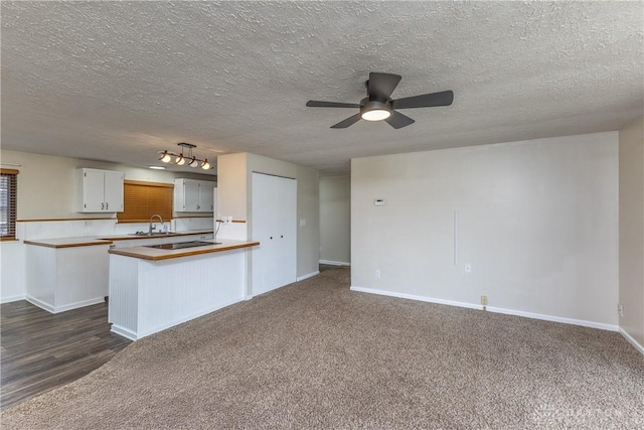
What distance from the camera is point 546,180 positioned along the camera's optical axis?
3562 mm

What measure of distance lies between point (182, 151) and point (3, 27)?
8.99 feet

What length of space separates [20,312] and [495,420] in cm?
551

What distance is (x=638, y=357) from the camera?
2.62 m

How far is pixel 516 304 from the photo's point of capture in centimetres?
376

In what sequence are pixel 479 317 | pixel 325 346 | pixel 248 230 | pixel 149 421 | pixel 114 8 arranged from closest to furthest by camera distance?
pixel 114 8, pixel 149 421, pixel 325 346, pixel 479 317, pixel 248 230

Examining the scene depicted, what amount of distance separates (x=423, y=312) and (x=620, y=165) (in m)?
2.76

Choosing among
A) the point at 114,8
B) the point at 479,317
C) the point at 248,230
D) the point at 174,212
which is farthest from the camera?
the point at 174,212

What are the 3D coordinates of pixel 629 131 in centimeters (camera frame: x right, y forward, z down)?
(316, 295, -86)

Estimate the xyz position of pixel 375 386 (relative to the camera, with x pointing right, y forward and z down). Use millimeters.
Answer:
(414, 2201, 1315)

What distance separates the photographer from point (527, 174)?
12.0 ft

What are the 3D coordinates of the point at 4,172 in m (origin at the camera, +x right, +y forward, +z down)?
(-4.63, 4.18, -0.62)

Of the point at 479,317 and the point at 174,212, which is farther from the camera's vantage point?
the point at 174,212

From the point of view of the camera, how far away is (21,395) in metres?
2.12

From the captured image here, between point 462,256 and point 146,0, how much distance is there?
4.22m

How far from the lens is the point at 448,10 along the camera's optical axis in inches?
51.1

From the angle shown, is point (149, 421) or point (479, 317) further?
point (479, 317)

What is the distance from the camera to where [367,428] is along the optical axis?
1.77 meters

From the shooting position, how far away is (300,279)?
555 centimetres

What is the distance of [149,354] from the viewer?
268 centimetres

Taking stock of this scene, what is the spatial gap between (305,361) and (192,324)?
1.61 metres

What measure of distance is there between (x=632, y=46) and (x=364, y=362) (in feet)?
9.11

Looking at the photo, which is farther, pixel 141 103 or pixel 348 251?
pixel 348 251
